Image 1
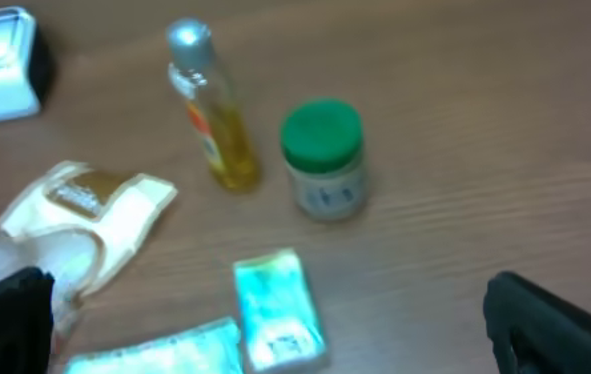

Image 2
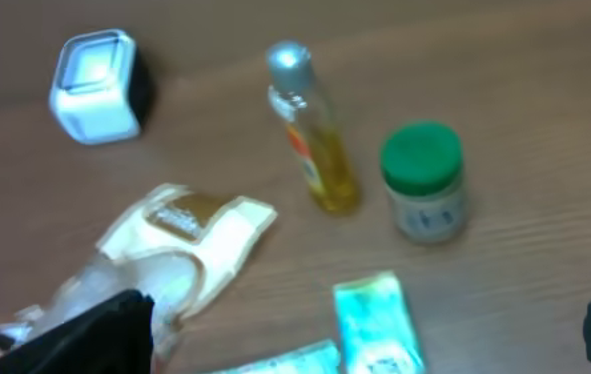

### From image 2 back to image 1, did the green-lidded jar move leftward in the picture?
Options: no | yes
yes

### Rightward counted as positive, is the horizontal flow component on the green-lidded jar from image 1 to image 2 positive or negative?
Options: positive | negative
positive

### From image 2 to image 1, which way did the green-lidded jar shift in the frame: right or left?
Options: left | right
left

